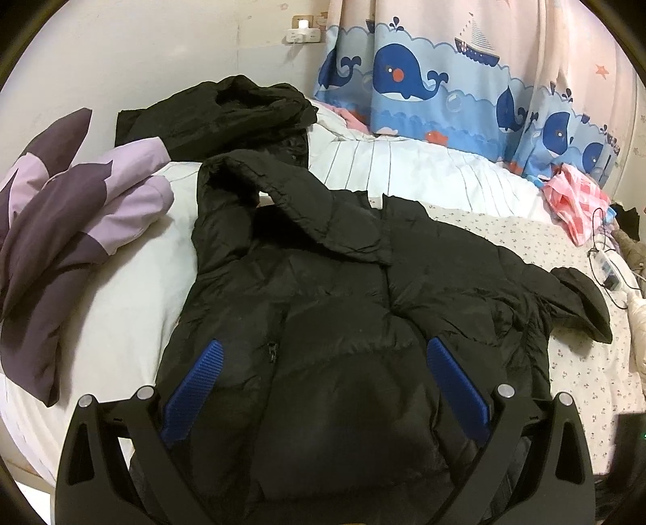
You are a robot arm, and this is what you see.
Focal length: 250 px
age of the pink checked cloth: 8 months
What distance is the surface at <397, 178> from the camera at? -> 61.9 cm
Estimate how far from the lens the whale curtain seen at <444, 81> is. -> 63.3 cm
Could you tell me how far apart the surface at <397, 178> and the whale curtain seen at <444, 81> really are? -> 51.6 cm
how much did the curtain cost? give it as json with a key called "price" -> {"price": "can't tell from the photo"}
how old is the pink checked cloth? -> 8 months
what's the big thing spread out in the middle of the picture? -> it's a black puffy jacket laid out flat.
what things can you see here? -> there's a black puffer jacket, another bundle of dark fabric, some purple fabric, a pink checked cloth, white bedding, a cable, a wall socket, a whale curtain and the gripper's jaws.
